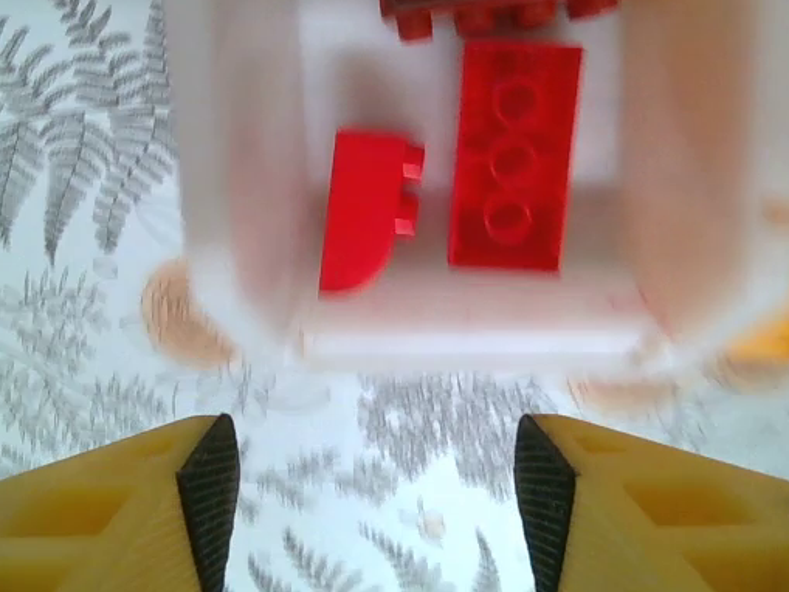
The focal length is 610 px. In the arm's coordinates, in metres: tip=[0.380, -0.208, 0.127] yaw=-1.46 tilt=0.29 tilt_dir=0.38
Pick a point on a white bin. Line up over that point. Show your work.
White bin: at (236, 160)
Spot straight below the gripper: (394, 302)
Error right in the image ≈ -0.033 m
Error up in the image ≈ 0.041 m
Image right, in the arm's axes = (cos(yaw), sin(yaw)) = (cos(-1.46), sin(-1.46)) = (0.111, -0.994)
Image up, in the arm's axes = (-sin(yaw), cos(yaw)) = (0.994, 0.111)
Move = error right * image right + error up * image up = -0.033 * (0.111, -0.994) + 0.041 * (0.994, 0.111) = (0.037, 0.037) m
New position = tip + move = (0.380, -0.208) + (0.037, 0.037) = (0.417, -0.171) m
Distance to move = sqrt(0.037^2 + 0.037^2) = 0.052 m
Lined up to begin with (within 0.02 m)? 0.052 >= 0.02, so no
